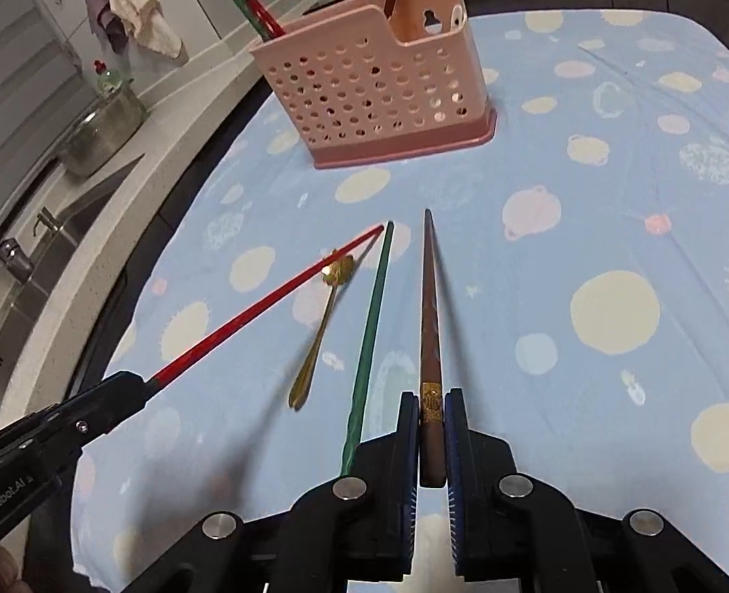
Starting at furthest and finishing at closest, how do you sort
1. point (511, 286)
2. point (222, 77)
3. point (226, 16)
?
point (226, 16) → point (222, 77) → point (511, 286)

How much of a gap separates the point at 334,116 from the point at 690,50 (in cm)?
41.0

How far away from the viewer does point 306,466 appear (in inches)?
8.93

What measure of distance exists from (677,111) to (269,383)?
1.293 ft

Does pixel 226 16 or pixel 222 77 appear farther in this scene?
pixel 226 16

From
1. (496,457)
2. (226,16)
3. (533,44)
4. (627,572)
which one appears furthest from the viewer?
(226,16)

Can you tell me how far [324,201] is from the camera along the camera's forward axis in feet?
1.222

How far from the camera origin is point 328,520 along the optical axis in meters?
0.070

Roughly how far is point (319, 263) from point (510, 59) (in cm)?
33.5

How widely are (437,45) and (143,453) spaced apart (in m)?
0.389

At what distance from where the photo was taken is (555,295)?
0.222 m

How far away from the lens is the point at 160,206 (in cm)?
52.6

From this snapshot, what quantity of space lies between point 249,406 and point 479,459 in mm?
215

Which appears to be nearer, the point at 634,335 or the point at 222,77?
the point at 634,335

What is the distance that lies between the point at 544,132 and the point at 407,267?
16.9 cm

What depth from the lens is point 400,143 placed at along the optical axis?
0.357 metres

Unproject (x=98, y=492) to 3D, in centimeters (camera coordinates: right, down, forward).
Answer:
(-24.7, 16.9, 29.2)

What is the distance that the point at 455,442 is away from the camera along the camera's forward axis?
9.2cm

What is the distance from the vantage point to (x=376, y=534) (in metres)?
0.070

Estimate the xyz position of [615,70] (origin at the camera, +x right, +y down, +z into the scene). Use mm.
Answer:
(246, -236, 329)

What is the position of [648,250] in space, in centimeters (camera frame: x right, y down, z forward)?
(16.7, -2.8, 20.9)

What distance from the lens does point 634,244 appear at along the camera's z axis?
0.216m
